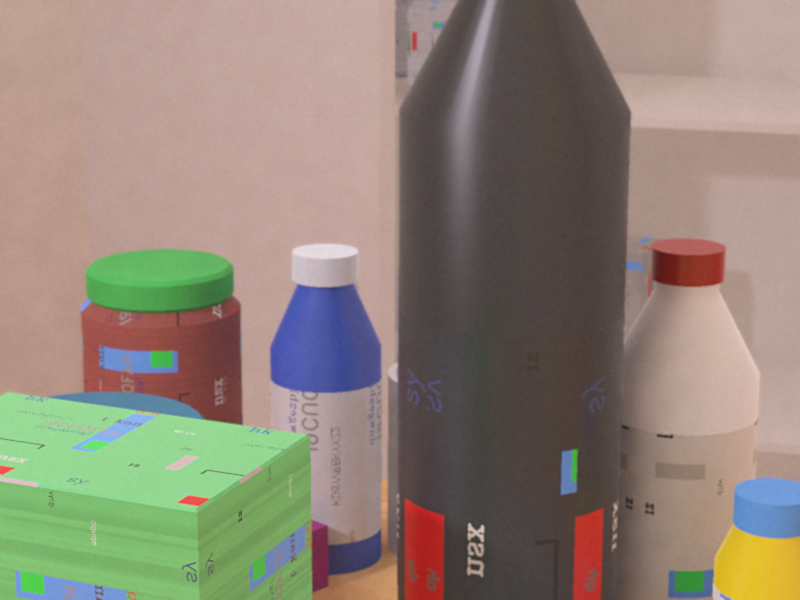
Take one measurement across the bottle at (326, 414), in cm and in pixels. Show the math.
Real span ≈ 12.8 cm
Opposite edges: (326, 244), (326, 524)
Span in pixels = 524 - 244 = 280 px
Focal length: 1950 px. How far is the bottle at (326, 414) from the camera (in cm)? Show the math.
Distance = focal length * real span / span in pixels = 1950 * 12.8 / 280 = 89.1 cm
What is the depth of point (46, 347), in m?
3.319
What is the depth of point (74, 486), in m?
0.501
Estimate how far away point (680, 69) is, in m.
1.844
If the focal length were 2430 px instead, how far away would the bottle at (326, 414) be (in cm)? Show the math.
Distance = focal length * real span / span in pixels = 2430 * 12.8 / 280 = 111.1 cm
